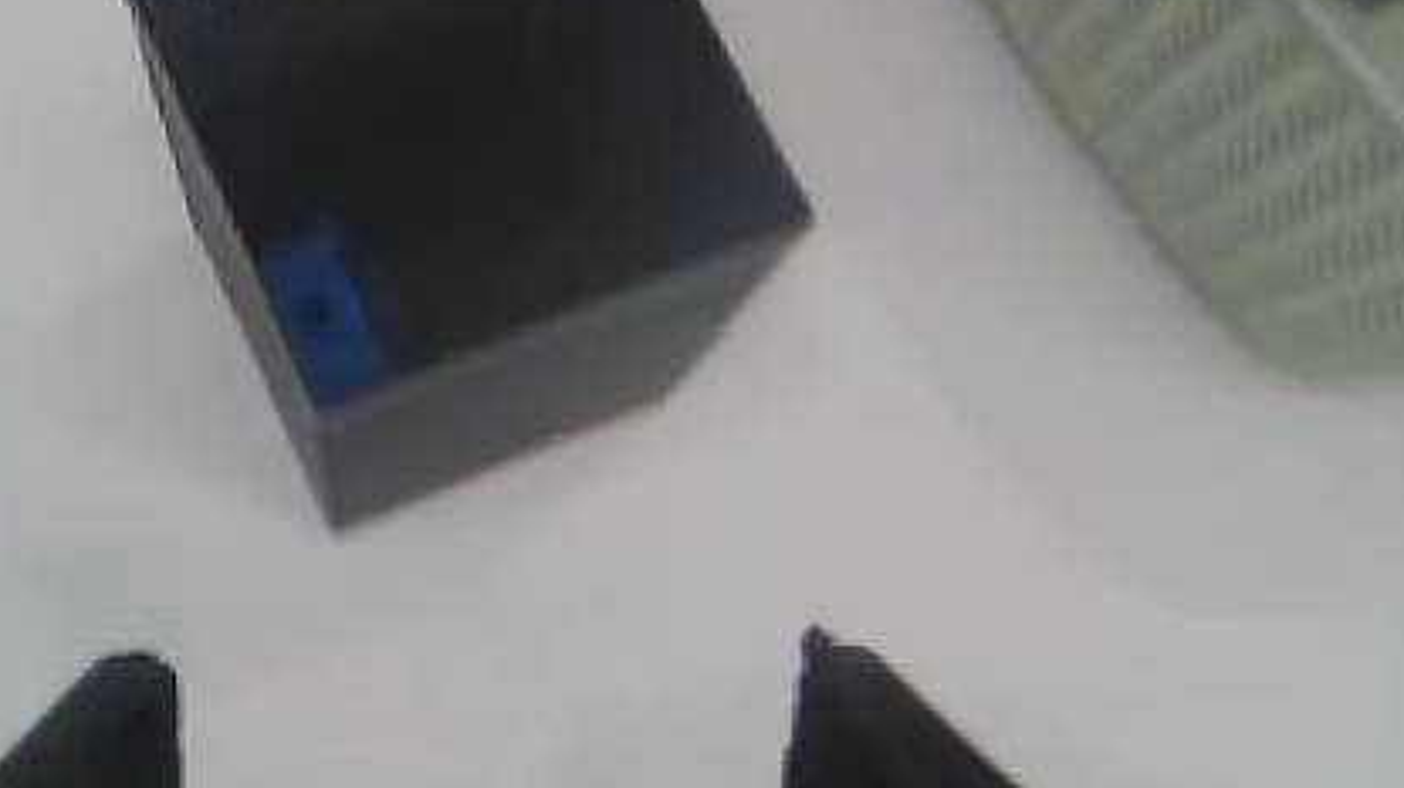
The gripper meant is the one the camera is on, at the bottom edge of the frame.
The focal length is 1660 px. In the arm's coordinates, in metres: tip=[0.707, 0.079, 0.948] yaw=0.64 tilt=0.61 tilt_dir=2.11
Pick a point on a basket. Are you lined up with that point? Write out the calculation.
Basket: at (1327, 157)
Spot straight below the gripper: (397, 749)
Error right in the picture ≈ 0.142 m
Error up in the picture ≈ 0.092 m
Picture right, in the arm's axes = (cos(yaw), sin(yaw)) = (cos(0.64), sin(0.64)) = (0.802, 0.597)
Picture up, in the arm's axes = (-sin(yaw), cos(yaw)) = (-0.597, 0.802)
Move = error right × picture right + error up × picture up = 0.142 × (0.802, 0.597) + 0.092 × (-0.597, 0.802) = (0.059, 0.159) m
Target = tip + move = (0.707, 0.079) + (0.059, 0.159) = (0.766, 0.238) m
Distance to move = √(0.059² + 0.159²) = 0.170 m
Lined up (within 0.02 m)? 0.170 ≥ 0.02, so no
